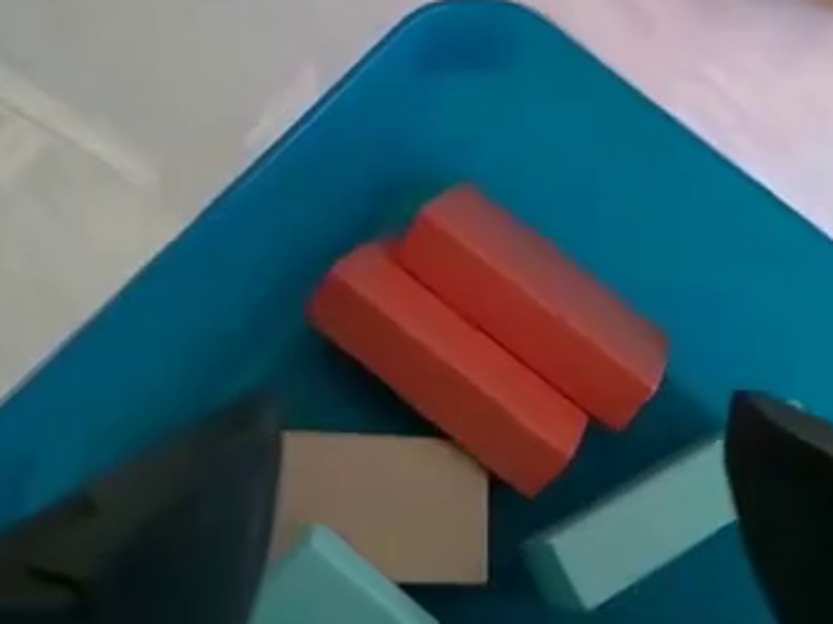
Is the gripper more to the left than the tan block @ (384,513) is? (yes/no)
no
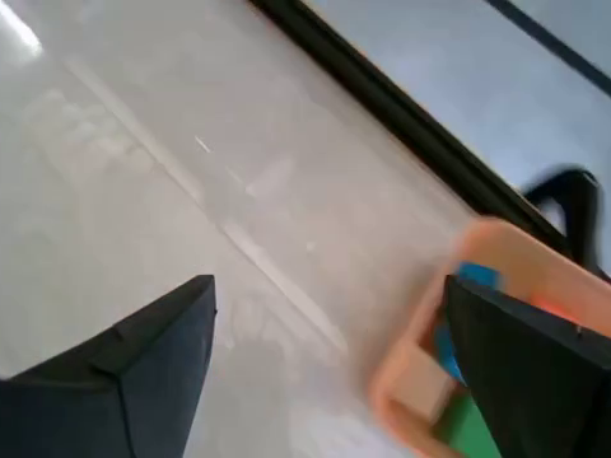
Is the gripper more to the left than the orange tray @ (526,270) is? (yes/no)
yes
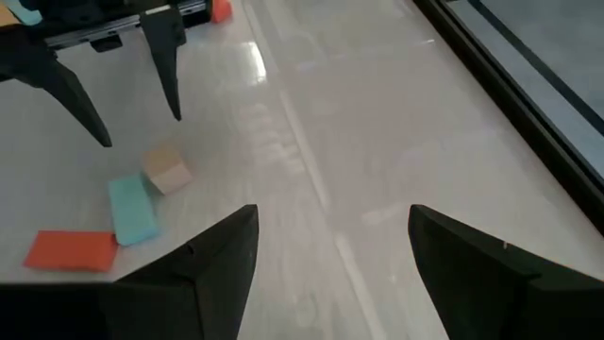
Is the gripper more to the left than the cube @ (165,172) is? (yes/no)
no
